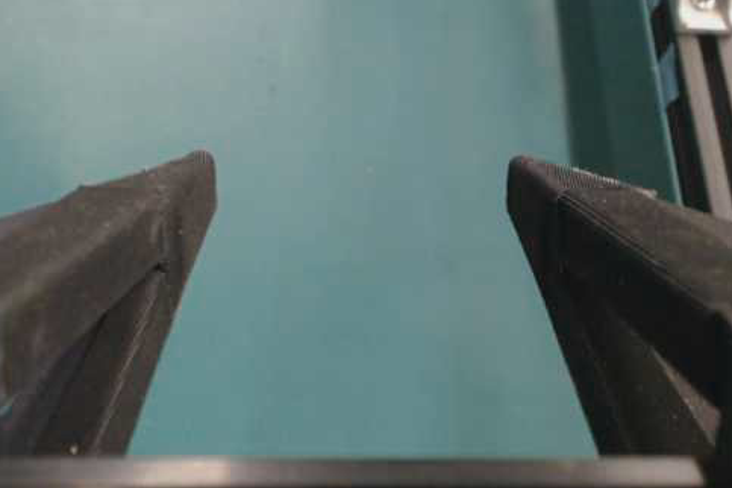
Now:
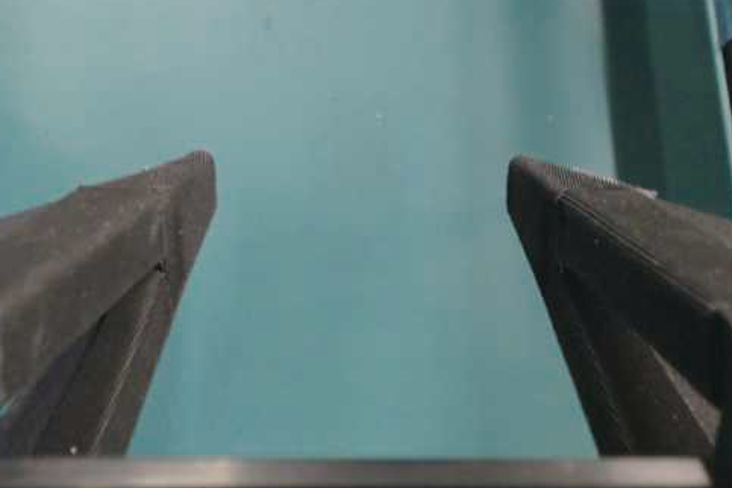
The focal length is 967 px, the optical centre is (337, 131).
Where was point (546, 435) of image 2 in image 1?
[519, 444]
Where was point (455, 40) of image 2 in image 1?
[435, 106]
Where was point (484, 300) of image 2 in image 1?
[463, 328]
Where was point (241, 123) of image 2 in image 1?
[249, 177]
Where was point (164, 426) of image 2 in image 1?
[180, 436]
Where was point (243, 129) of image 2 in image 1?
[250, 182]
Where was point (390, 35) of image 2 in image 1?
[379, 103]
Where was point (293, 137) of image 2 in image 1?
[294, 188]
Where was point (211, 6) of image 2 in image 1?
[223, 78]
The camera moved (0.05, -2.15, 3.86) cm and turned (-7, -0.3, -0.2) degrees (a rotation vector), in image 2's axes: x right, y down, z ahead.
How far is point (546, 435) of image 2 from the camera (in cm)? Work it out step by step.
In image 1: (519, 444)
Lens distortion: small
Corrected for the turn = (519, 444) rotated by (7, 0.3, 0.2) degrees = (518, 319)
Disparity in y = 319 − 435 = -116 px
Pixels from centre = 319 − 131 = 188 px
Depth = (focal length × move down − pixels from centre × move ahead) ÷ disparity = (967 × (-2.15) − 188 × 3.86) ÷ (-116) = (-2079.05 − 725.68) ÷ (-116) = -2804.73 ÷ (-116) = 24.2 cm
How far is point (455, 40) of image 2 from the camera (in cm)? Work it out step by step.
In image 1: (435, 106)
Lens distortion: small
Corrected for the turn = (435, 106) rotated by (7, 0.3, 0.2) degrees = (441, -13)
Disparity in y = -13 − 40 = -53 px
Pixels from centre = -13 − 131 = -144 px
Depth = (focal length × move down − pixels from centre × move ahead) ÷ disparity = (967 × (-2.15) − (-144) × 3.86) ÷ (-53) = (-2079.05 − (-555.84)) ÷ (-53) = -1523.21 ÷ (-53) = 28.7 cm
